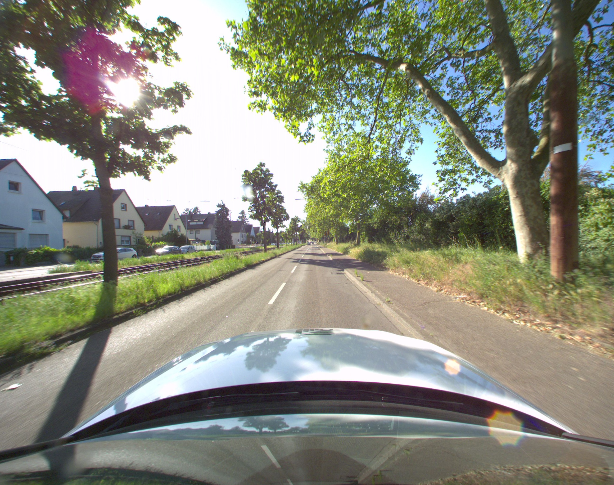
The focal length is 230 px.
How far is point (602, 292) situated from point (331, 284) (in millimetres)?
6132

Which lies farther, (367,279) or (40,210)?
(40,210)

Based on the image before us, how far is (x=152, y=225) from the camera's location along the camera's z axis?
154 feet

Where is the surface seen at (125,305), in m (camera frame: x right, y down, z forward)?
(-4.08, 1.39, 5.04)

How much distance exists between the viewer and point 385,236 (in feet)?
105

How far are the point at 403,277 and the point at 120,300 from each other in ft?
27.2

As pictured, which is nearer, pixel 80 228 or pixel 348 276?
pixel 348 276

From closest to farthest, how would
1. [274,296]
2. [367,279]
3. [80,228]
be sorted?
[274,296]
[367,279]
[80,228]

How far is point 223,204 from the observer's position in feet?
226

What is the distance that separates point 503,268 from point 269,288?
6.34 metres

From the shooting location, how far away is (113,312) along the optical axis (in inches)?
185

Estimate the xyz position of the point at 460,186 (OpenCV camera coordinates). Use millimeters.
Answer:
(6372, -2314, 9784)

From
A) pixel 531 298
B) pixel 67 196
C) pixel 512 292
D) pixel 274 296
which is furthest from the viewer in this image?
pixel 67 196

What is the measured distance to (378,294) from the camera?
6.20m

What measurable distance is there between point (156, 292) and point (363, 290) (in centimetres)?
585

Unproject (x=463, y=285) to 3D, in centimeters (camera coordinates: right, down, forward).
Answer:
(359, 103, 541)

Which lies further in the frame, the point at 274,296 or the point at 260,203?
the point at 260,203

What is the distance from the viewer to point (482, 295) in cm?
491

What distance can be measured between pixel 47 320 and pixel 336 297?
18.3 ft

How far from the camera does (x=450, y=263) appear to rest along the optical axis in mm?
7572

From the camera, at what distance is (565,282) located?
3.77 metres

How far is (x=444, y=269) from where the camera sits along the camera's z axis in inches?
275

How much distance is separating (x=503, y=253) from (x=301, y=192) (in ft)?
64.5
